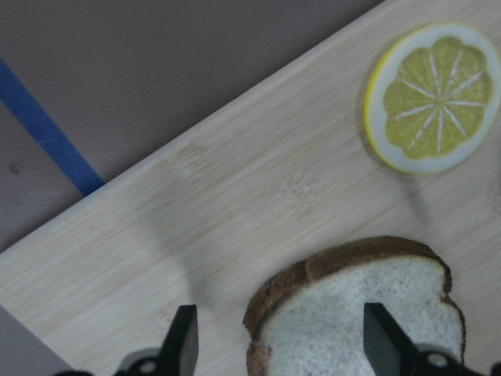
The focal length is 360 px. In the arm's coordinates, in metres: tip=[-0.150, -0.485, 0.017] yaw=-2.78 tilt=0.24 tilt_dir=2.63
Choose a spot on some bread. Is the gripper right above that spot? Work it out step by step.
Bread: pixel (360, 314)
Spot straight below the gripper: (279, 321)
Error right in the picture ~ 0.035 m
Error up in the picture ~ 0.003 m
Picture right, in the arm's axes = (cos(yaw), sin(yaw)) = (cos(-2.78), sin(-2.78)) = (-0.935, -0.354)
Picture up, in the arm's axes = (-sin(yaw), cos(yaw)) = (0.354, -0.935)
Move = error right * picture right + error up * picture up = 0.035 * (-0.935, -0.354) + 0.003 * (0.354, -0.935) = (-0.032, -0.015) m
Target = tip + move = (-0.150, -0.485) + (-0.032, -0.015) = (-0.182, -0.500) m
Length of the move = sqrt((-0.032)**2 + (-0.015)**2) = 0.035 m
Lined up (within 0.02 m)? 0.035 >= 0.02, so no
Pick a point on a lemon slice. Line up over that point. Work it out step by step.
Lemon slice: pixel (430, 99)
Spot straight below the gripper: (279, 321)
Error right in the picture ~ 0.059 m
Error up in the picture ~ 0.094 m
Picture right, in the arm's axes = (cos(yaw), sin(yaw)) = (cos(-2.78), sin(-2.78)) = (-0.935, -0.354)
Picture up, in the arm's axes = (-sin(yaw), cos(yaw)) = (0.354, -0.935)
Move = error right * picture right + error up * picture up = 0.059 * (-0.935, -0.354) + 0.094 * (0.354, -0.935) = (-0.022, -0.109) m
Target = tip + move = (-0.150, -0.485) + (-0.022, -0.109) = (-0.172, -0.594) m
Length of the move = sqrt((-0.022)**2 + (-0.109)**2) = 0.111 m
Lined up already (within 0.02 m)? 0.111 >= 0.02, so no
